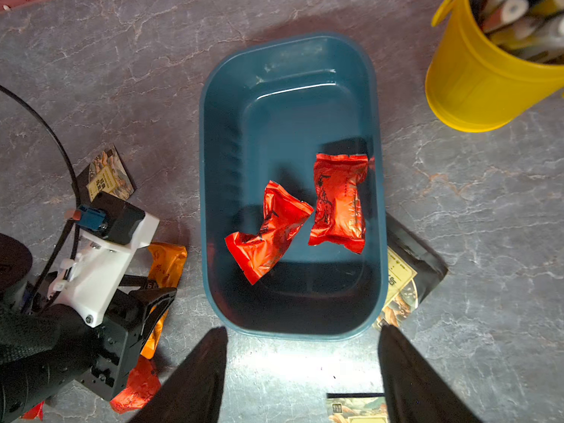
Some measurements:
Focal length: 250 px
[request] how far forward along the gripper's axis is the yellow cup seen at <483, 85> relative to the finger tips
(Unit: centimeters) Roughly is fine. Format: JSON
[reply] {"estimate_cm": 13}
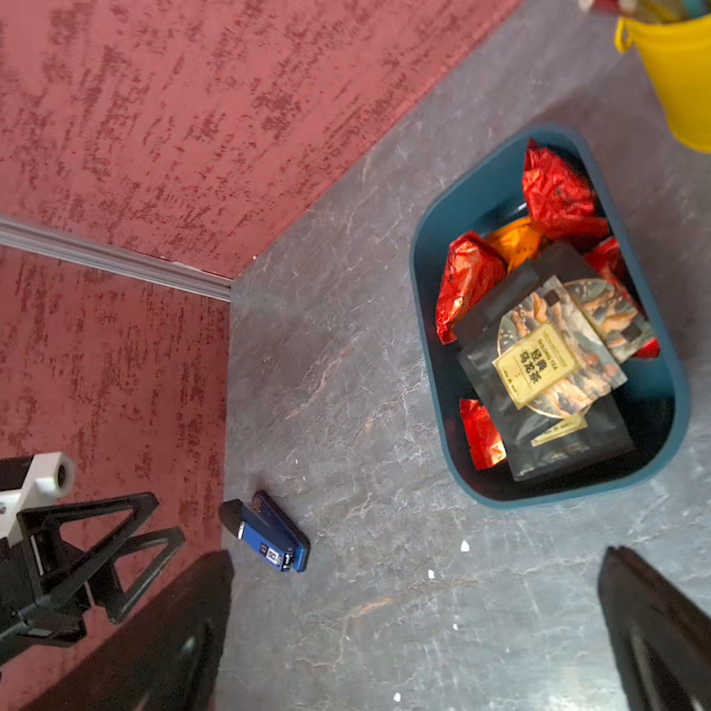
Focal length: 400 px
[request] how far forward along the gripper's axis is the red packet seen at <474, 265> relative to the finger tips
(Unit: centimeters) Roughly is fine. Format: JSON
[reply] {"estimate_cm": 25}
